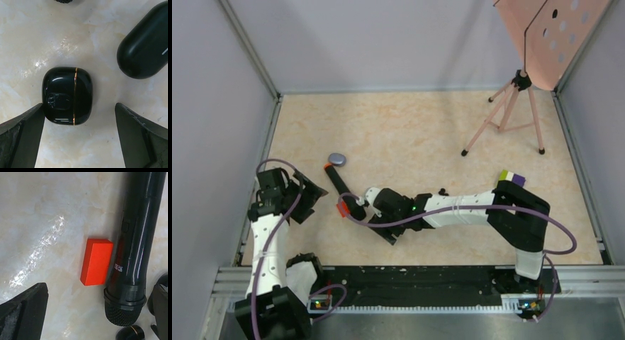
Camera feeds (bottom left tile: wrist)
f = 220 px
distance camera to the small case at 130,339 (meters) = 0.322
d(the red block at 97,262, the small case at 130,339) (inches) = 5.9
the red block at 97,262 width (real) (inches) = 1.1
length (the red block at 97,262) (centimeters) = 5.3
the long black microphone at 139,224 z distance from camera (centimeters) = 21.8
